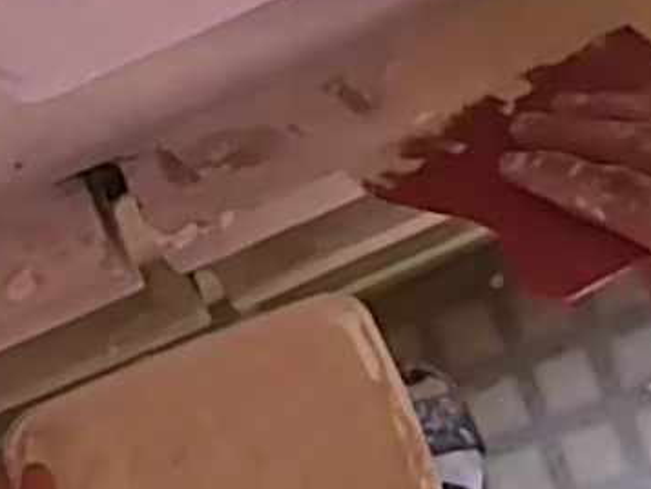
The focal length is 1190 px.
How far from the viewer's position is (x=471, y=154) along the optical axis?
1.408 feet

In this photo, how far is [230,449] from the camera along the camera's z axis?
0.530m

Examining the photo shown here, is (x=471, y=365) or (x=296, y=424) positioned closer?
(x=296, y=424)

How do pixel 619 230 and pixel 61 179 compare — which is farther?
pixel 61 179

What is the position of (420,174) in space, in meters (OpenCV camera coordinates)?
(0.033, -0.024, 0.428)

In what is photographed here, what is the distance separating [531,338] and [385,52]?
1137 millimetres

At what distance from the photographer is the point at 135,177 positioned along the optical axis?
464mm

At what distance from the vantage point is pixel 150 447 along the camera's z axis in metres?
0.531

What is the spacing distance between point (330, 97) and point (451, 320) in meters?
1.120

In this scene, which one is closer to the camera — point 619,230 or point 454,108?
point 619,230

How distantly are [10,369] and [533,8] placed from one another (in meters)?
0.416

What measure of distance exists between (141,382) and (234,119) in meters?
0.136

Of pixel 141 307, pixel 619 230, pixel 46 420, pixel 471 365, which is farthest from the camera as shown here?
pixel 471 365

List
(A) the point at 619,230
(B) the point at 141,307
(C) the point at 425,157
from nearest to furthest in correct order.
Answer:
(A) the point at 619,230 → (C) the point at 425,157 → (B) the point at 141,307

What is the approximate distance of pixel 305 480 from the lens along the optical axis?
0.524 meters

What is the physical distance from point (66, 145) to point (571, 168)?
0.569 feet

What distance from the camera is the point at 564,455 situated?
155.5 cm

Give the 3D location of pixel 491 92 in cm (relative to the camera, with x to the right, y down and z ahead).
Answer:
(6.2, -5.7, 46.1)

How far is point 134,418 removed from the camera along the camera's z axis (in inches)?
20.92

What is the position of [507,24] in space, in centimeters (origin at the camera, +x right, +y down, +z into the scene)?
(6.9, -8.3, 46.7)

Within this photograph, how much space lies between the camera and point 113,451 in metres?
0.528

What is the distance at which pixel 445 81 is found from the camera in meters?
0.465

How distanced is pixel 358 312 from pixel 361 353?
1.8cm
